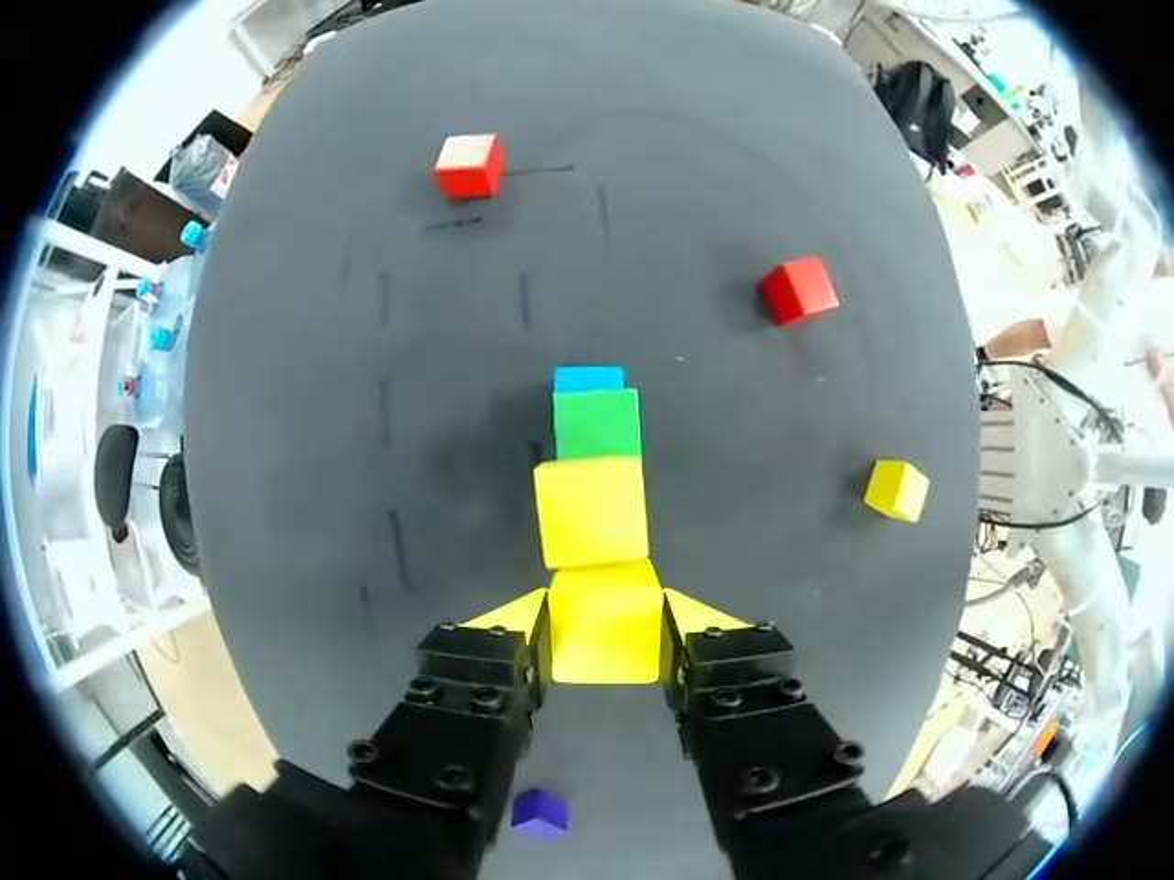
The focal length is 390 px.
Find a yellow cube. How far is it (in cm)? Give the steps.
Location: (593, 523)
Opposite edges: (538, 515), (645, 507)
Apparent size = sqrt((645 - 538)^2 + (515 - 507)^2) = 107 px
Actual size ≈ 3.0 cm
Distance from the camera = focal length * actual size / apparent size = 390 * 3.0 / 107 = 10.9 cm
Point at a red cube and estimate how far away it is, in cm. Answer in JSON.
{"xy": [797, 288], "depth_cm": 17.5}
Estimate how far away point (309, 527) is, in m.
0.18
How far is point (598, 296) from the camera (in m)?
0.20
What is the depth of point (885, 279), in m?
0.21
